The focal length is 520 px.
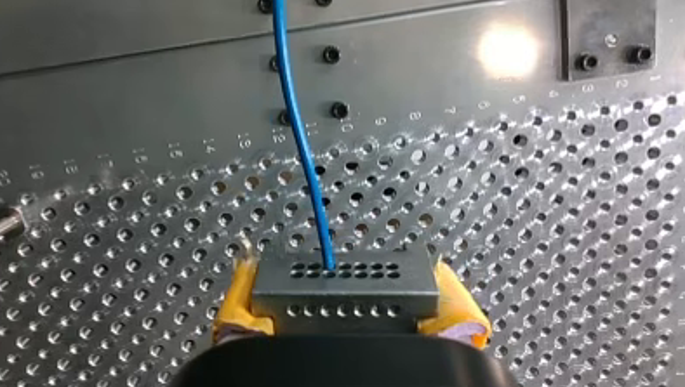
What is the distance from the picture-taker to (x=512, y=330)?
34.4 centimetres

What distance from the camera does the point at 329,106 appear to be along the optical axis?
300mm

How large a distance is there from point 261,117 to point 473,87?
122 millimetres

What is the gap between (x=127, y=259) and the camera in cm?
31.6

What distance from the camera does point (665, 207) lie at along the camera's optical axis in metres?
0.327

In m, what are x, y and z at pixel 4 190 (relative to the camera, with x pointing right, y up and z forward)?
(-0.195, 0.002, 0.302)

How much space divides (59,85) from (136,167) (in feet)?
0.192

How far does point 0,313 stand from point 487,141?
316 mm

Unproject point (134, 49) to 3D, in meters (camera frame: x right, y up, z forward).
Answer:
(-0.113, 0.078, 0.286)

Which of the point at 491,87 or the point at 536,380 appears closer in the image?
the point at 491,87

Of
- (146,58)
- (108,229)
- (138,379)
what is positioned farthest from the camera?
(138,379)

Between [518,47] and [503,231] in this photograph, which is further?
[503,231]

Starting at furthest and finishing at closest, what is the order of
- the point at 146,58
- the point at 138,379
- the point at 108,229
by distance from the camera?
1. the point at 138,379
2. the point at 108,229
3. the point at 146,58

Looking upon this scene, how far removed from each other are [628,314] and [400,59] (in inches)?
8.86

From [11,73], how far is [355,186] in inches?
7.86

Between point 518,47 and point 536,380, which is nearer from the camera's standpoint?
point 518,47

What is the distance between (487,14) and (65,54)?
0.231m

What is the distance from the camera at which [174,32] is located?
0.935 feet

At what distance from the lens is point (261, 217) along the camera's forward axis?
0.318m

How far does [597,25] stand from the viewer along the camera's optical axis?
293 millimetres

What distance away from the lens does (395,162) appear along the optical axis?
0.310 metres

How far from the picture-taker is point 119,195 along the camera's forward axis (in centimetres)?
30.6

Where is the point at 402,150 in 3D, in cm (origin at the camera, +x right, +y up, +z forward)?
(3.5, 2.6, 30.9)
